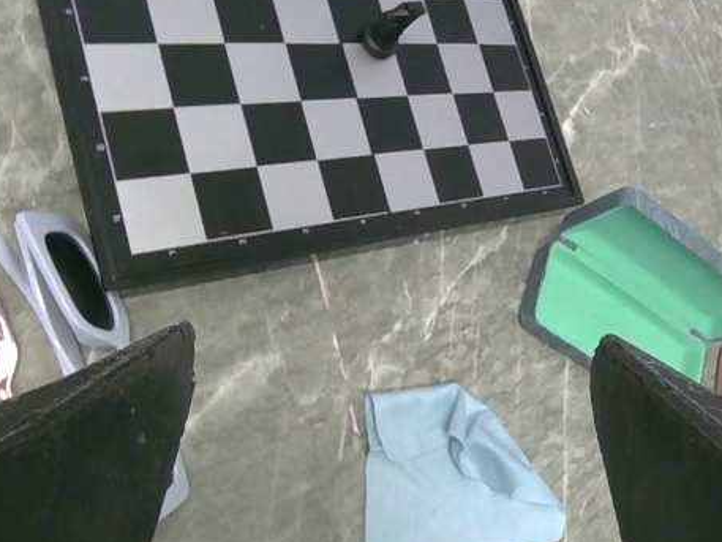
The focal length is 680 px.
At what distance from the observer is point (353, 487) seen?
1.207 ft

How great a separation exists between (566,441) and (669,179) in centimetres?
25.3

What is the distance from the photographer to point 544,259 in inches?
17.86

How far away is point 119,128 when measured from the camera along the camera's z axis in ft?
1.114

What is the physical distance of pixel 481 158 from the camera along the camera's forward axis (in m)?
0.437

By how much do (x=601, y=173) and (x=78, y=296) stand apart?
38.5cm

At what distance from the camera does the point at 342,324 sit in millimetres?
389

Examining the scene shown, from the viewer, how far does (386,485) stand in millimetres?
375

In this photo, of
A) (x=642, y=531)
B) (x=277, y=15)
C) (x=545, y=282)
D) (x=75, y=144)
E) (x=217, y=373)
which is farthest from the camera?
(x=545, y=282)

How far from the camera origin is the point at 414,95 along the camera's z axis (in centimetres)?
42.5

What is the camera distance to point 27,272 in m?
0.314

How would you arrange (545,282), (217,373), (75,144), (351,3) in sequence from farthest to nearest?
(545,282)
(351,3)
(217,373)
(75,144)

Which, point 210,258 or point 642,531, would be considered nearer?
point 642,531

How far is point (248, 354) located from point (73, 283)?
9.4cm

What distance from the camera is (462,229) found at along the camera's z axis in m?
0.442

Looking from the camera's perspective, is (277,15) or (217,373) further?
(277,15)

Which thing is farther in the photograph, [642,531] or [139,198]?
[139,198]

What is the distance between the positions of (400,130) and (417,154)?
1.8 cm

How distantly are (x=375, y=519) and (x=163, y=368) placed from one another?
0.867ft

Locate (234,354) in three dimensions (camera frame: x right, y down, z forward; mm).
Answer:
(-64, 43, 359)

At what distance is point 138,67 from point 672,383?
1.042 feet

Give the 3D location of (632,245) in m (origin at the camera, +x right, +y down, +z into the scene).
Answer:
(0.181, -0.017, 0.439)

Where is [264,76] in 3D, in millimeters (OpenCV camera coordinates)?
(-52, -108, 382)
